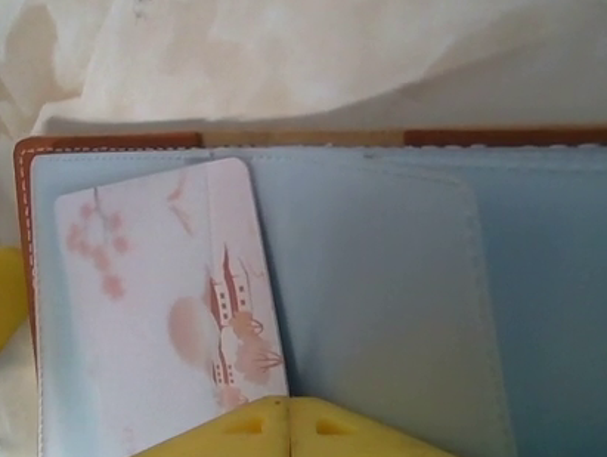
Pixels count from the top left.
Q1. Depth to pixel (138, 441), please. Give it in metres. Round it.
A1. 0.12 m.

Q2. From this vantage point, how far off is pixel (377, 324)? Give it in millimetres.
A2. 87 mm.

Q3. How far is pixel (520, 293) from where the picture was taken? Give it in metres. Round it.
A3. 0.07 m.

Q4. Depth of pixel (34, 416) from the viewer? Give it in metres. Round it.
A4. 0.17 m.

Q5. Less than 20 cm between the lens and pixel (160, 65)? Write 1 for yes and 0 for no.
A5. 1

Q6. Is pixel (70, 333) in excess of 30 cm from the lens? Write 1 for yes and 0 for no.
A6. 0

